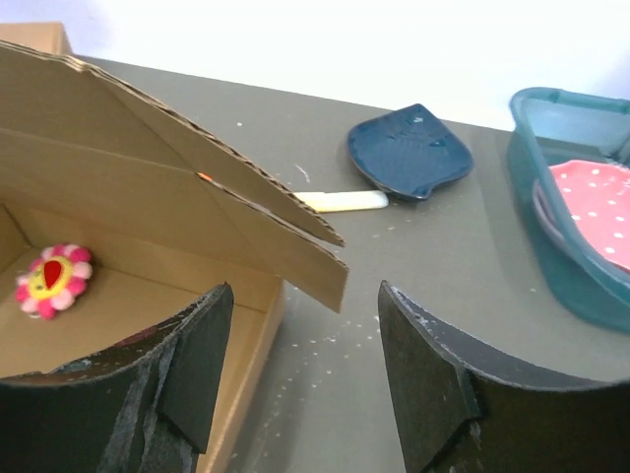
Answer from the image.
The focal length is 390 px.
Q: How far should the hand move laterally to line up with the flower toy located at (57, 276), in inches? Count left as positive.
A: 8.3
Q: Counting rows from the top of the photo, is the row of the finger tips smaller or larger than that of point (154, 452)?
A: smaller
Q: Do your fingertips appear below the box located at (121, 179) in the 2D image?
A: yes
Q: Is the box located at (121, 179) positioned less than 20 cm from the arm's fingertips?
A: yes
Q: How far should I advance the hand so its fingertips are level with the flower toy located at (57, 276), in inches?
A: 4.0
